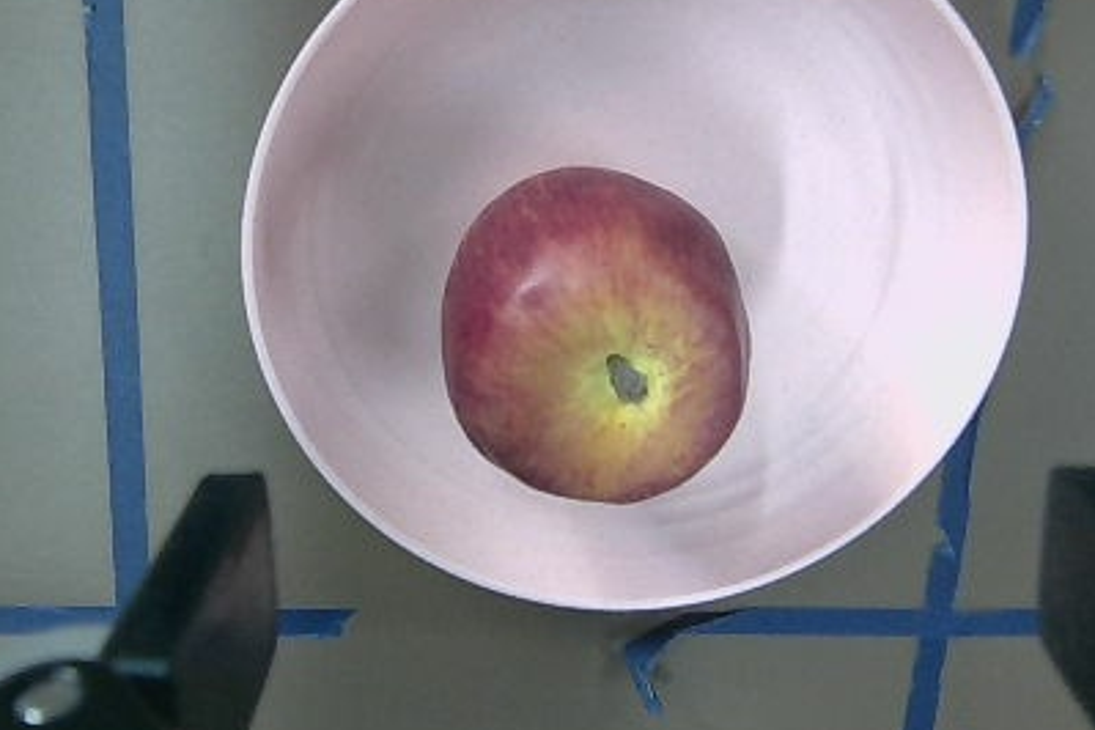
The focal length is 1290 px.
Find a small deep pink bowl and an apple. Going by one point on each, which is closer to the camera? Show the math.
Small deep pink bowl: at (692, 28), depth ~ 32.2 cm
Apple: at (596, 338), depth ~ 27.4 cm
Depths: 27.4 < 32.2
Closer: apple
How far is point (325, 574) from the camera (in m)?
0.371
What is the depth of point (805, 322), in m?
0.350
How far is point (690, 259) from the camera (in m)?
0.284
